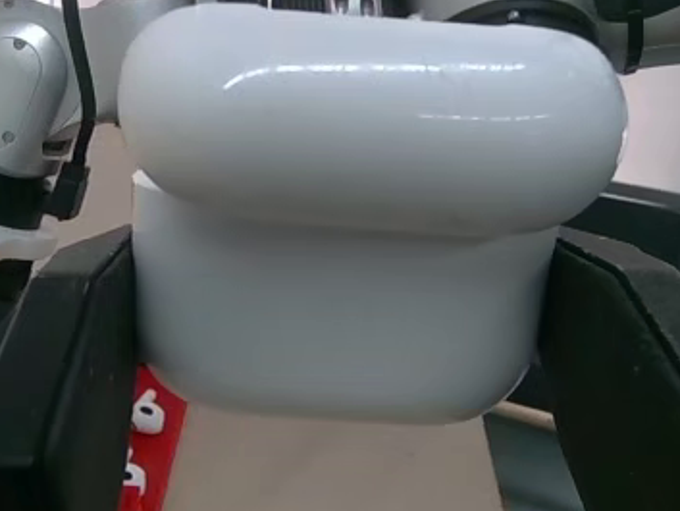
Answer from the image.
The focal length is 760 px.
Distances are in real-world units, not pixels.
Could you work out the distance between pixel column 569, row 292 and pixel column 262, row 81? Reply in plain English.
Pixel column 262, row 81 lies at a distance from pixel column 569, row 292 of about 4.4cm.
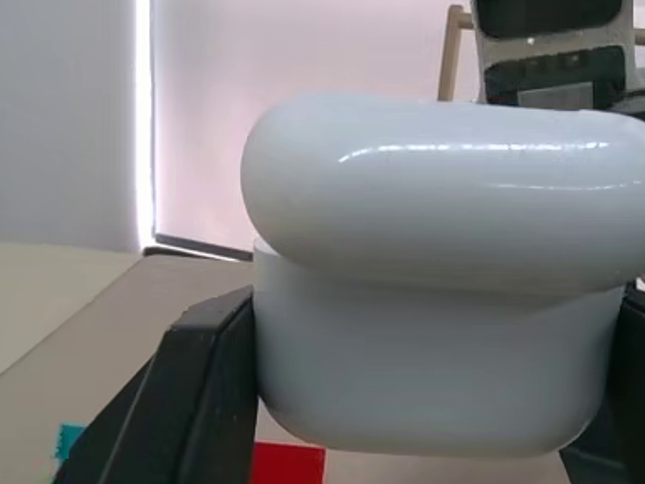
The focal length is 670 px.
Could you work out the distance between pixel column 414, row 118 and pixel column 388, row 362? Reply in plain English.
Pixel column 388, row 362 lies at a distance from pixel column 414, row 118 of about 3.2cm.
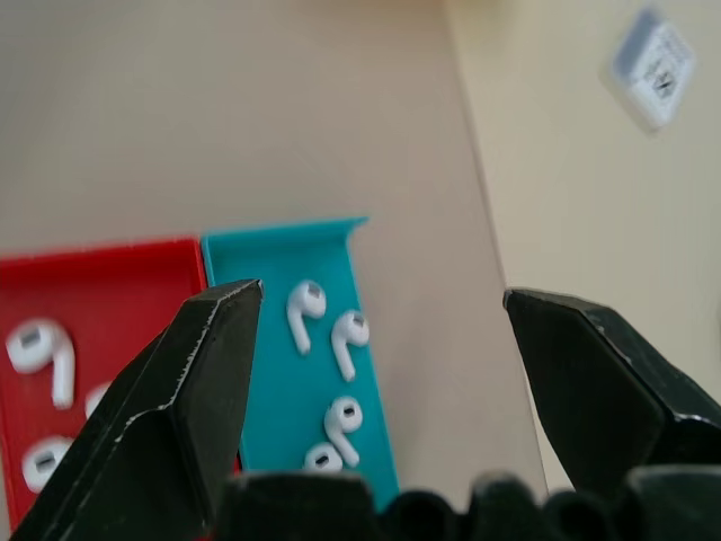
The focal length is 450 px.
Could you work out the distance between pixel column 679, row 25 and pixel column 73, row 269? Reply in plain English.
Pixel column 73, row 269 lies at a distance from pixel column 679, row 25 of about 53.5cm.
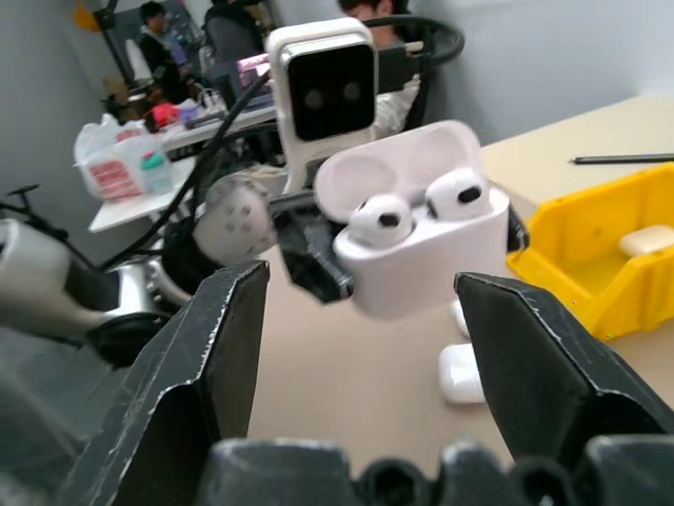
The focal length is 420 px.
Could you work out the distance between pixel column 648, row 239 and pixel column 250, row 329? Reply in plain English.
Pixel column 250, row 329 lies at a distance from pixel column 648, row 239 of about 41.9cm.
